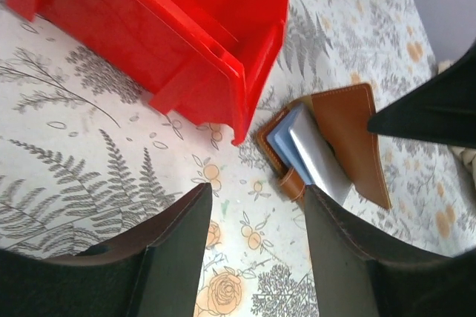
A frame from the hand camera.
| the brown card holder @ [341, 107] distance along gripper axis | 11.0 centimetres |
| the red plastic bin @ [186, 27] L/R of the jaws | left |
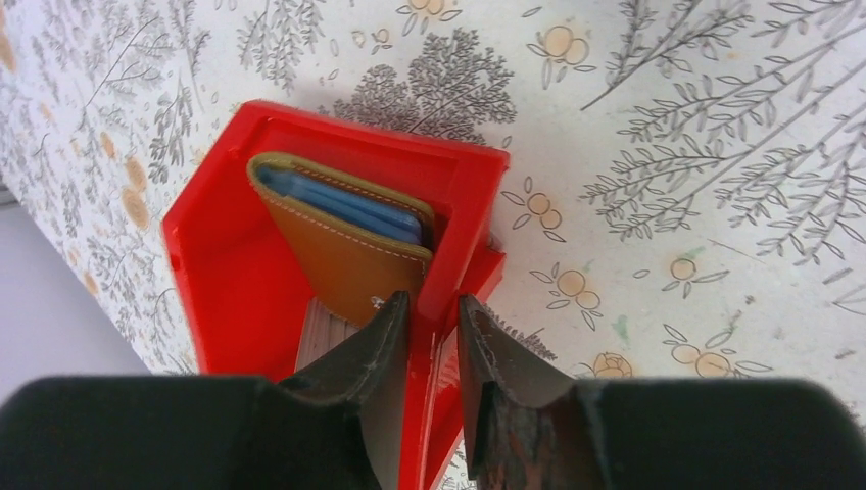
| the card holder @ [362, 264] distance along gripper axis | 1.5 centimetres |
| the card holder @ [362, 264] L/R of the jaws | left |
